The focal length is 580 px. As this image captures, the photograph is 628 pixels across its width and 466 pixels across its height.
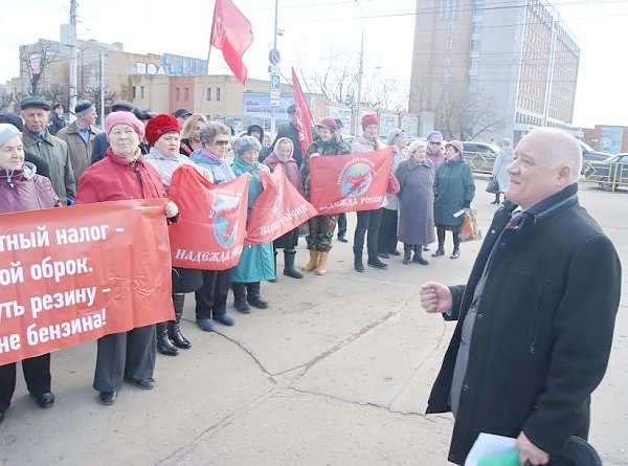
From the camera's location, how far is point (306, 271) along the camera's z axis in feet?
24.1

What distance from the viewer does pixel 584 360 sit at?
1.85m

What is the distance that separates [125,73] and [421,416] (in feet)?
275

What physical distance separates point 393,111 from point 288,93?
1123 cm

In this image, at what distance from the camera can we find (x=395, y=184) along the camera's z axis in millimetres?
7703

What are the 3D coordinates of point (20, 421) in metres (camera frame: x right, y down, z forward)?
(-1.77, 1.14, 3.51)

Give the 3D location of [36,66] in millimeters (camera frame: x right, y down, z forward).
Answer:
(-24295, -14550, 50812)

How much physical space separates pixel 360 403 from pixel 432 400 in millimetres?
1353

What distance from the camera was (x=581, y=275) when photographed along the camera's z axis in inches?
73.2

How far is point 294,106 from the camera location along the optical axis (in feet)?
26.8

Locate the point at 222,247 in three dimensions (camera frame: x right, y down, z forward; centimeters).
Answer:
(-73, 12, 462)

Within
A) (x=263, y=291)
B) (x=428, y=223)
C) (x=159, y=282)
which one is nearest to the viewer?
(x=159, y=282)

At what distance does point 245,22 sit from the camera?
7.83 m

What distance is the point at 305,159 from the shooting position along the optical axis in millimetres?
7184

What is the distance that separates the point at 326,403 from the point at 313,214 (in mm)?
2998

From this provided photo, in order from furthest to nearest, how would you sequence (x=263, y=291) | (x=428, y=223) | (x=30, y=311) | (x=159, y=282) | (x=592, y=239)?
(x=428, y=223)
(x=263, y=291)
(x=159, y=282)
(x=30, y=311)
(x=592, y=239)

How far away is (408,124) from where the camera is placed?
59719 mm

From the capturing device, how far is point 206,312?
17.2 ft

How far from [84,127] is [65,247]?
12.2ft

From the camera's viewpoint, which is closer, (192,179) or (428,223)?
(192,179)

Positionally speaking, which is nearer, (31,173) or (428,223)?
(31,173)

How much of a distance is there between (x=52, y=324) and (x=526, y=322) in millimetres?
2647

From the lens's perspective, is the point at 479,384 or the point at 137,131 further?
the point at 137,131
